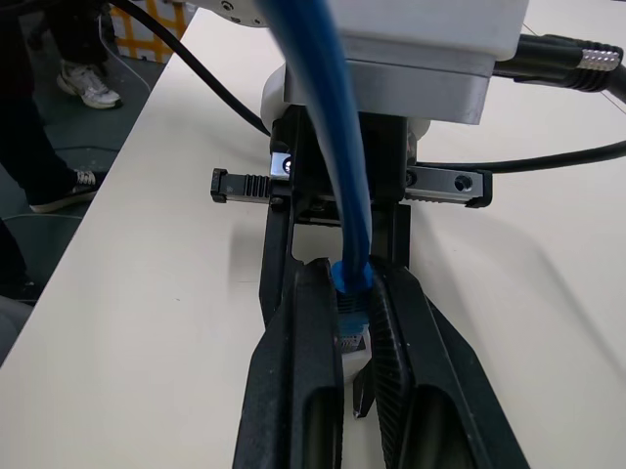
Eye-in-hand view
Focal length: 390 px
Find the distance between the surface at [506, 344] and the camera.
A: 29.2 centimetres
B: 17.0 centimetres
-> B
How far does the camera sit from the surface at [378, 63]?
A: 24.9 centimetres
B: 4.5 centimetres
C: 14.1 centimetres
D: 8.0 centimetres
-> D
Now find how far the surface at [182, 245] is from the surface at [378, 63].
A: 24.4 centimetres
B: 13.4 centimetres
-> B
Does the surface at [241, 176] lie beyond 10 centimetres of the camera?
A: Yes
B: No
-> A
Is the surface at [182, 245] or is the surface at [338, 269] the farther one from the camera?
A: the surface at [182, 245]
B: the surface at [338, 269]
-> A
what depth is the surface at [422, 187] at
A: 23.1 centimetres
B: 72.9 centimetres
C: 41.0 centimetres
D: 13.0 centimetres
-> D
